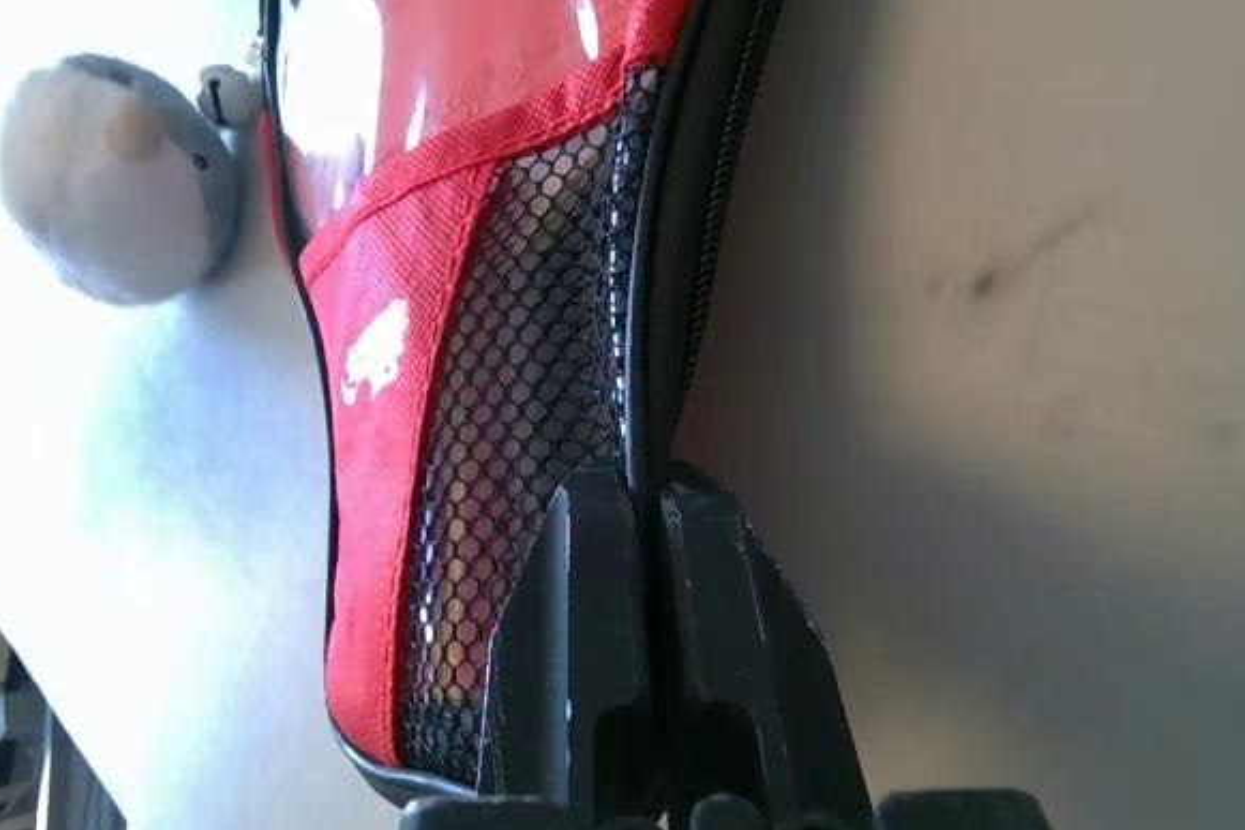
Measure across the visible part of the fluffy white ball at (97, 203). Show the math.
Physical span ≈ 6.7 cm
Edges: (51, 264), (182, 95)
Span in pixels = sqrt((182 - 51)^2 + (264 - 95)^2) = 214 px
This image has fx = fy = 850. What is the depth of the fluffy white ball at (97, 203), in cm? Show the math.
Distance = focal length * physical span / span in pixels = 850 * 6.7 / 214 = 26.6 cm
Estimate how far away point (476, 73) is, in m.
0.16
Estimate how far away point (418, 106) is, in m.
0.18
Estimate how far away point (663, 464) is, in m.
0.12
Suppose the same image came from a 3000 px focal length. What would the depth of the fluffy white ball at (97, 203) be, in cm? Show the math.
Distance = focal length * physical span / span in pixels = 3000 * 6.7 / 214 = 93.9 cm
